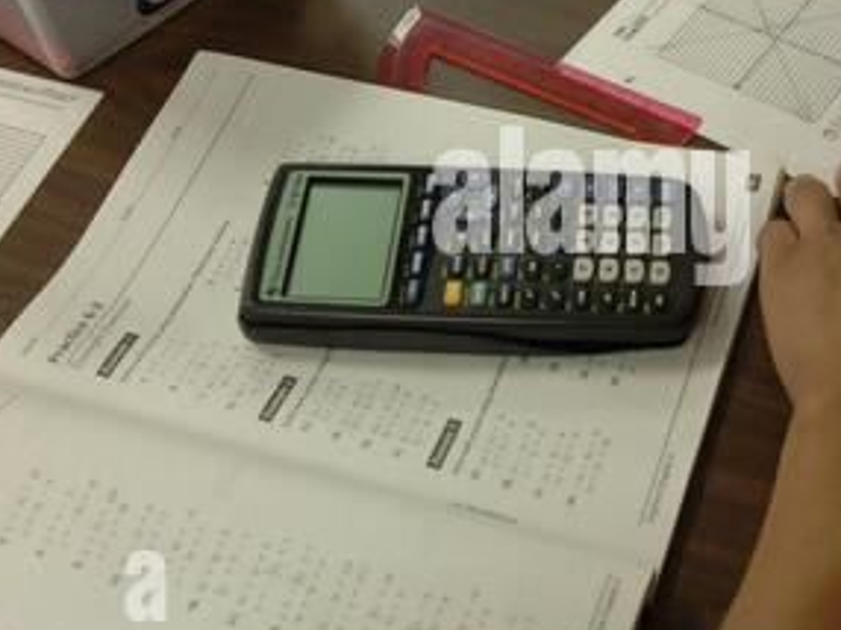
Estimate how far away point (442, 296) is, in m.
0.50
